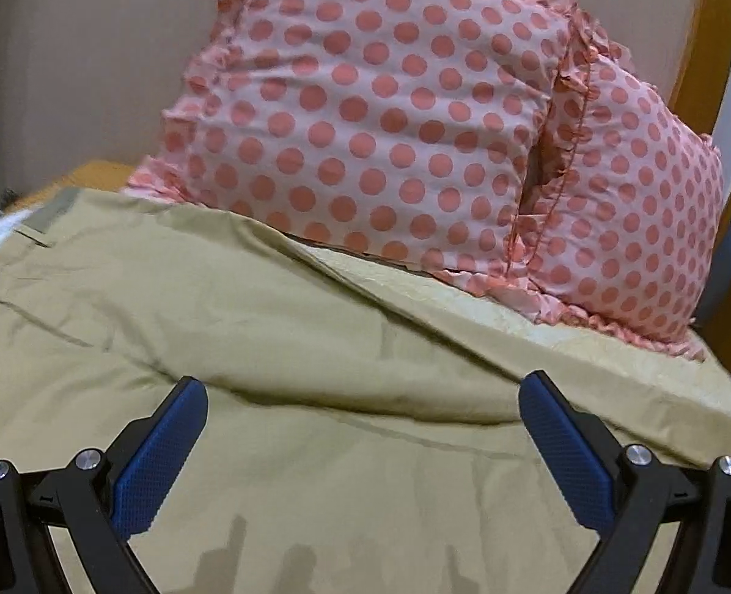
Does this frame include the bed cover? -> yes
Does this frame include the wall? -> yes
The spot at pixel x=585, y=145 is further than the pants near x=218, y=311 by how much (inches)? No need to be exact. Don't use digits. (Use "unknown" if it's out of view.) -> seven inches
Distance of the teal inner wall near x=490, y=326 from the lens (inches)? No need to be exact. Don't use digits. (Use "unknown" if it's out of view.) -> unknown
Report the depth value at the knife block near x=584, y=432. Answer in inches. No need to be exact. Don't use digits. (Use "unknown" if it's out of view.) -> unknown
